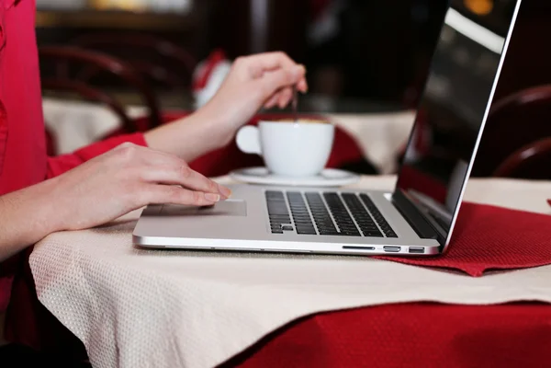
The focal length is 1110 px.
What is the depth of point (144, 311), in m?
0.922
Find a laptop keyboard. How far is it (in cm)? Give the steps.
Pixel: (326, 214)
Endpoints: (267, 207), (387, 223)
Size in the image = √((387 − 267)² + (223 − 207)²) = 121 px
Actual size ≈ 11.6 cm
Depth = focal length × actual size / size in the image = 1110 × 11.6 / 121 = 106.4 cm
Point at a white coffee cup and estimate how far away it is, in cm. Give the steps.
Pixel: (289, 145)
Endpoints: (236, 140), (331, 149)
Size in the image = √((331 − 236)² + (149 − 140)²) = 95 px
Actual size ≈ 11.2 cm
Depth = focal length × actual size / size in the image = 1110 × 11.2 / 95 = 130.9 cm
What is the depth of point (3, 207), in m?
1.028
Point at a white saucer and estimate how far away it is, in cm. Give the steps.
Pixel: (295, 181)
Endpoints: (230, 176), (358, 179)
Size in the image = √((358 − 230)² + (179 − 176)²) = 128 px
Actual size ≈ 15.0 cm
Depth = focal length × actual size / size in the image = 1110 × 15.0 / 128 = 130.1 cm
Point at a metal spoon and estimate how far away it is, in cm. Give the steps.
Pixel: (295, 104)
Endpoints: (295, 85), (296, 123)
Size in the image = √((296 − 295)² + (123 − 85)²) = 38 px
Actual size ≈ 5.0 cm
Depth = focal length × actual size / size in the image = 1110 × 5.0 / 38 = 146.1 cm
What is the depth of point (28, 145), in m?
1.209
